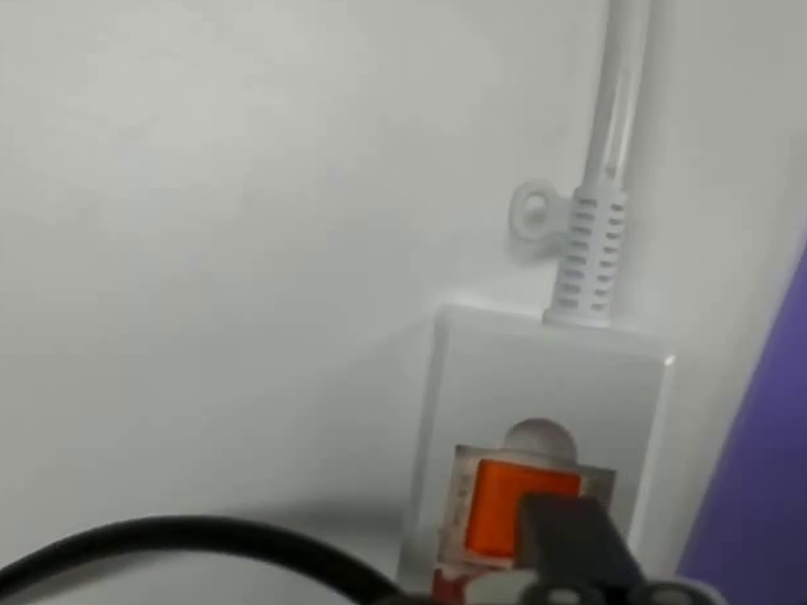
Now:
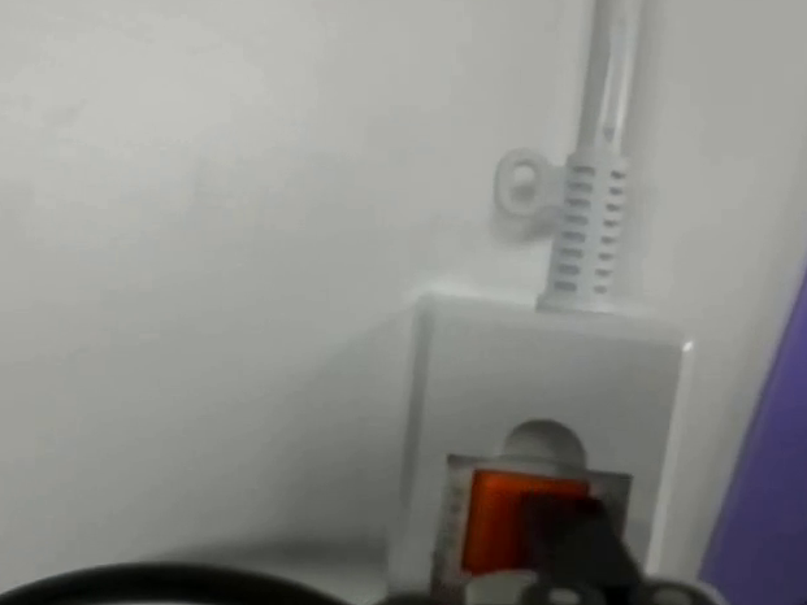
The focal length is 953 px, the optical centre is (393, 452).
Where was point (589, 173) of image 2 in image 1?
[592, 205]
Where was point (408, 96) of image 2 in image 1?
[436, 128]
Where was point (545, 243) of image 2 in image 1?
[551, 264]
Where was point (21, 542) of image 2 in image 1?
[76, 505]
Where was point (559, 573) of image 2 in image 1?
on the gripper
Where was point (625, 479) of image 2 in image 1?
[610, 474]
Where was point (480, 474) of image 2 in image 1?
[484, 463]
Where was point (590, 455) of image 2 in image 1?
[580, 451]
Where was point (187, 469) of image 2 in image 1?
[225, 448]
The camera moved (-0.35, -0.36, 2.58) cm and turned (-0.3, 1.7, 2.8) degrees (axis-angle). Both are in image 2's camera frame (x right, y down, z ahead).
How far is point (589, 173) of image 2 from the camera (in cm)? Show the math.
Same point in image 1: (592, 205)
Lens distortion: small
Corrected for the turn = (592, 205) rotated by (0.3, -1.7, -2.8) degrees = (551, 192)
Parallax in x = 551 - 589 = -38 px
Pixels from centre = 551 - 393 = 158 px
Depth = (focal length * move right - pixels from centre * move ahead) / parallax = (953 * (-0.35) - 158 * 2.58) / (-38) = (-333.55 - 407.64) / (-38) = -741.19 / (-38) = 19.5 cm
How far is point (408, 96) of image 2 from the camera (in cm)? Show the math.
Same point in image 1: (436, 128)
Lens distortion: small
Corrected for the turn = (436, 128) rotated by (0.3, -1.7, -2.8) degrees = (392, 122)
Parallax in y = 122 - 96 = 26 px
Pixels from centre = 122 - 452 = -330 px
Depth = (focal length * move down - pixels from centre * move ahead) / parallax = (953 * (-0.36) - (-330) * 2.58) / 26 = (-343.08 - (-851.4)) / 26 = 508.32 / 26 = 19.6 cm
